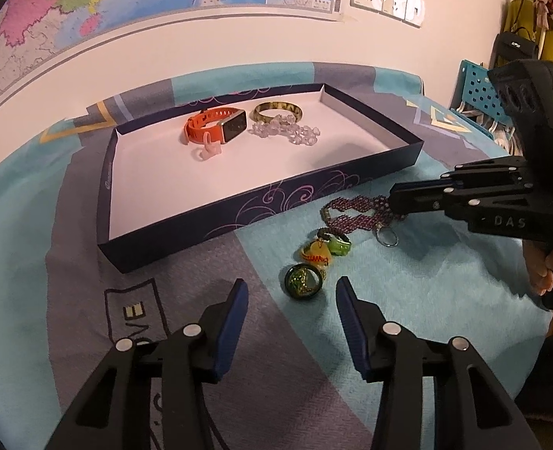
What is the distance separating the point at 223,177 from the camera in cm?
20.0

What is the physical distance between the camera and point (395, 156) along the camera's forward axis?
19.7 cm

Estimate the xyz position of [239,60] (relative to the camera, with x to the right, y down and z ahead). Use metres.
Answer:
(-0.065, -0.272, 0.327)

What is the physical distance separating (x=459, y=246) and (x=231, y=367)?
0.193 meters

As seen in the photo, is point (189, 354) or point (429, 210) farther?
point (429, 210)

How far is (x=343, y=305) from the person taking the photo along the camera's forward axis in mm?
104

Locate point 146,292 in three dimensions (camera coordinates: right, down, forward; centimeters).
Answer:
(-8.2, 4.2, 13.0)

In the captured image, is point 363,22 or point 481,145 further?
point 363,22

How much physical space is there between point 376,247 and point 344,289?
0.219ft

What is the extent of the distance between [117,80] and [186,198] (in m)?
0.269

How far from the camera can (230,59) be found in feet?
1.048

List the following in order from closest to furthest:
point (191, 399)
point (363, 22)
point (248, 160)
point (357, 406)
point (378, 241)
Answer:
point (191, 399) → point (357, 406) → point (378, 241) → point (248, 160) → point (363, 22)

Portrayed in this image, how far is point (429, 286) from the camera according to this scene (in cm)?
13.7

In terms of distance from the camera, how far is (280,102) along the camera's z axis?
29.6 cm

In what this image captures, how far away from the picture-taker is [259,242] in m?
0.159

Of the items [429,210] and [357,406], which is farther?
[429,210]

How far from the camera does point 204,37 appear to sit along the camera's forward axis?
273mm

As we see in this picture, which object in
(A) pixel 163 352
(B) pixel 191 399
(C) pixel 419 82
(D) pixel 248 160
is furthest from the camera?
(C) pixel 419 82

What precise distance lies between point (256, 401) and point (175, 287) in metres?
0.081

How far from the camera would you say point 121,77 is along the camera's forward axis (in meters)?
0.253

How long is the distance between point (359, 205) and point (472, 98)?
2.867 feet

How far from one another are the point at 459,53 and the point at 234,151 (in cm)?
89.4

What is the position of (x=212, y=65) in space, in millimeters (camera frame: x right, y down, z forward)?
(-107, -254, 314)
